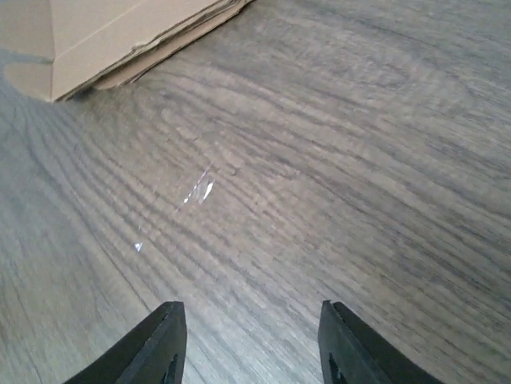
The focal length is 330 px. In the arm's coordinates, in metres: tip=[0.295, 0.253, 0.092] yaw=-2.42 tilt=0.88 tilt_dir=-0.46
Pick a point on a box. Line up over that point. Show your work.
Box: pixel (105, 34)
Going straight down, the gripper lands at: (318, 323)
Error right in the picture ~ -0.162 m
Error up in the picture ~ 0.235 m
Picture right, in the arm's axes = (cos(yaw), sin(yaw)) = (cos(-2.42), sin(-2.42)) = (-0.751, -0.661)
Picture up, in the arm's axes = (-sin(yaw), cos(yaw)) = (0.661, -0.751)
Move = error right * picture right + error up * picture up = -0.162 * (-0.751, -0.661) + 0.235 * (0.661, -0.751) = (0.277, -0.069) m
Target = tip + move = (0.295, 0.253) + (0.277, -0.069) = (0.572, 0.184) m
Distance to move = sqrt(0.277**2 + (-0.069)**2) = 0.285 m
Already lined up (within 0.02 m)? 0.285 >= 0.02, so no
